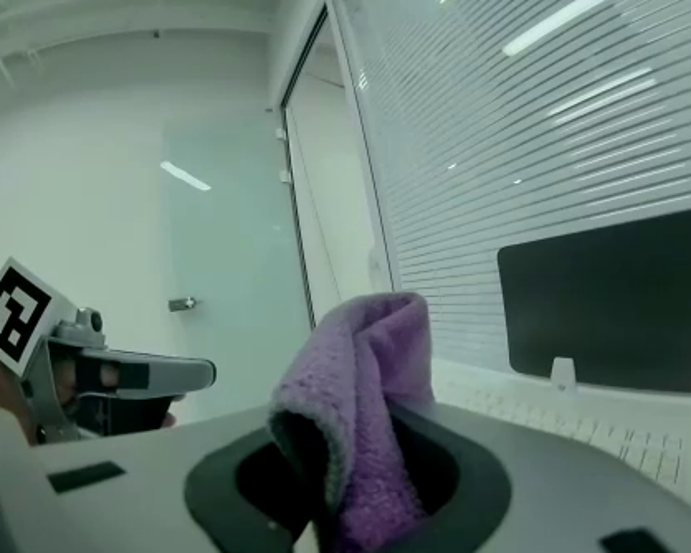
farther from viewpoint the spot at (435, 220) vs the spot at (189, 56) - the spot at (189, 56)
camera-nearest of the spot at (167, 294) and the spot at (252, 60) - the spot at (167, 294)
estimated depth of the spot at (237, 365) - 5.0 feet
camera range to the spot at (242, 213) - 5.2 feet
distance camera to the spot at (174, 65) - 4.8 feet
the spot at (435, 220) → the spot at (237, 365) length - 4.9 feet
